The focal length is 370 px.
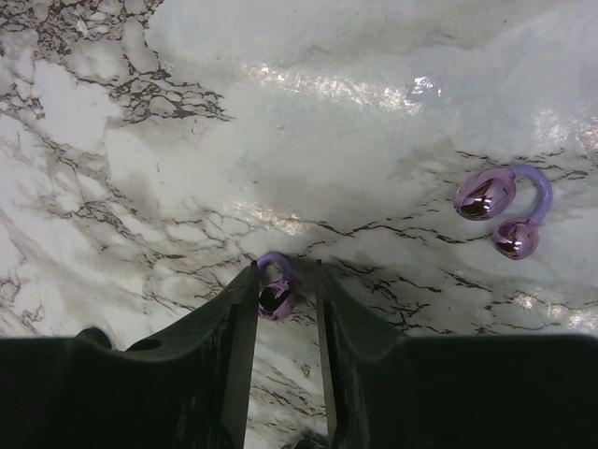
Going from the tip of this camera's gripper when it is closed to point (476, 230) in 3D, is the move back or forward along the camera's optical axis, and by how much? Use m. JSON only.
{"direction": "back", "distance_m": 0.025}

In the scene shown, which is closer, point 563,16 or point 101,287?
point 563,16

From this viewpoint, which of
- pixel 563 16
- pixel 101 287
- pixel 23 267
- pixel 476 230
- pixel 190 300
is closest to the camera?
pixel 563 16

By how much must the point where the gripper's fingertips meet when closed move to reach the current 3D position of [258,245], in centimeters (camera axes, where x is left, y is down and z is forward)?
(1.3, -1.1, 1.4)

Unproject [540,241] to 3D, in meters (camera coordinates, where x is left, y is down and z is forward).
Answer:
(-0.077, 0.005, 0.117)

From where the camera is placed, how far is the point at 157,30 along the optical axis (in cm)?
15.7

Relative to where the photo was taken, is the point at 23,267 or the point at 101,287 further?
the point at 23,267

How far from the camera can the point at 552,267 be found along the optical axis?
117mm

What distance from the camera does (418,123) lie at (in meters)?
0.123

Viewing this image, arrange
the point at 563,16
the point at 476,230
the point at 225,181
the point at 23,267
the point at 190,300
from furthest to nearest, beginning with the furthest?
1. the point at 23,267
2. the point at 190,300
3. the point at 225,181
4. the point at 476,230
5. the point at 563,16

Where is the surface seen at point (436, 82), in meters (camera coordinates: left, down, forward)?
(-0.044, -0.046, 0.118)

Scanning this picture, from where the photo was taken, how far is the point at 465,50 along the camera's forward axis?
112 millimetres

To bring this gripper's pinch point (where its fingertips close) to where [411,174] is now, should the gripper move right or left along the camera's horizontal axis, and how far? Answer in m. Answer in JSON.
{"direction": "right", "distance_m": 0.045}

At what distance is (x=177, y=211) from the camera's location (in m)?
0.178

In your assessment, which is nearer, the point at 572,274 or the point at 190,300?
the point at 572,274

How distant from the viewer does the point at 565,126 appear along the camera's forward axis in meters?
0.107

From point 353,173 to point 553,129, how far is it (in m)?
0.063

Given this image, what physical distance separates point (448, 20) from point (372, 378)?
0.368ft

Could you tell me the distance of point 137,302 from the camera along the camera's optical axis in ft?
0.681

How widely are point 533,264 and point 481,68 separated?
0.212ft

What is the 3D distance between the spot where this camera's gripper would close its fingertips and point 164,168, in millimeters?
79

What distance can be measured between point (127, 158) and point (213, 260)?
0.222ft

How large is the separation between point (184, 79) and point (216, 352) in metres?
0.125

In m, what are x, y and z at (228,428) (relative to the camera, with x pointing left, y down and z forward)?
(0.017, 0.046, 0.084)

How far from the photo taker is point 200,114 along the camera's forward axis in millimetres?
158

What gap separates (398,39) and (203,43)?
7.9cm

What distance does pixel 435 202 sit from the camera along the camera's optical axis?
0.417ft
